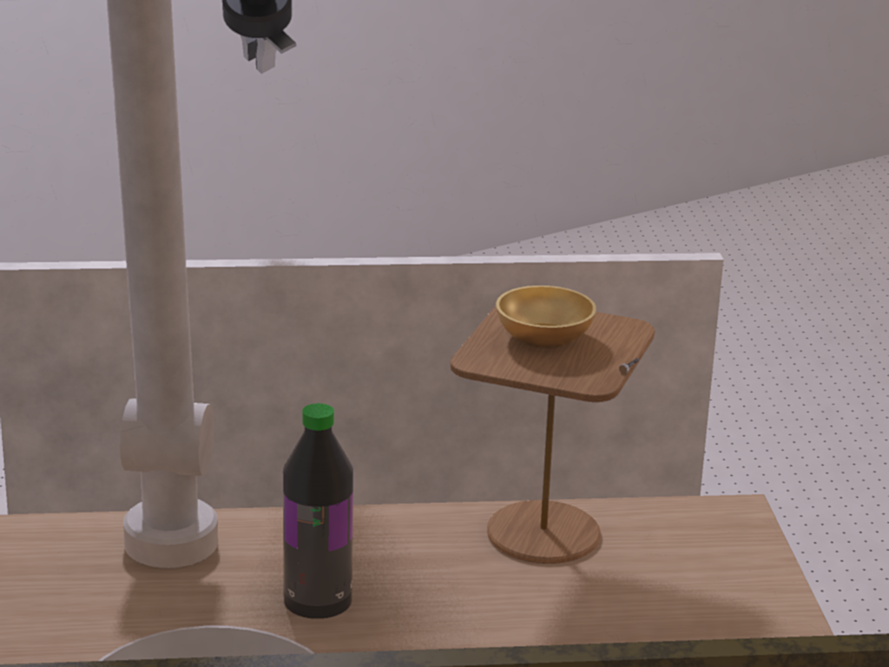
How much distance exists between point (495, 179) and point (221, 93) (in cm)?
83.3

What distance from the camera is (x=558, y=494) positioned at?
2463mm

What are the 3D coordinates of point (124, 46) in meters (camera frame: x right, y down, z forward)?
(-0.280, -0.251, 1.709)

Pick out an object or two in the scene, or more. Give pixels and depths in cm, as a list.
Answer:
- bowl [545,314]: 199.5 cm

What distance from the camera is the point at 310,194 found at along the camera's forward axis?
4.570m

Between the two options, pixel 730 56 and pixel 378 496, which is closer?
pixel 378 496

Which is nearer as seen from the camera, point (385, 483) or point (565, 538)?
point (565, 538)

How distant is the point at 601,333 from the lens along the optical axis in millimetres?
1984

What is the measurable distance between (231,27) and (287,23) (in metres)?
0.065

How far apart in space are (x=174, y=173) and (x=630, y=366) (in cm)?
48.4

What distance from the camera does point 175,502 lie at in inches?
77.00

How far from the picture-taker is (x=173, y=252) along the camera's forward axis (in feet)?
5.976

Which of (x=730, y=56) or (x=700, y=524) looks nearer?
(x=700, y=524)

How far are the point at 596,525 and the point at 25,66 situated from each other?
2.365 metres

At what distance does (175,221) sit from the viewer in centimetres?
181.1

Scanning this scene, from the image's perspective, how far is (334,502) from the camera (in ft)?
6.055

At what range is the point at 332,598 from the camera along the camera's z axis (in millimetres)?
1891

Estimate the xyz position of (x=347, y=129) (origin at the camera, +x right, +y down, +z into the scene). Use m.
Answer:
(-0.226, -0.476, 4.560)
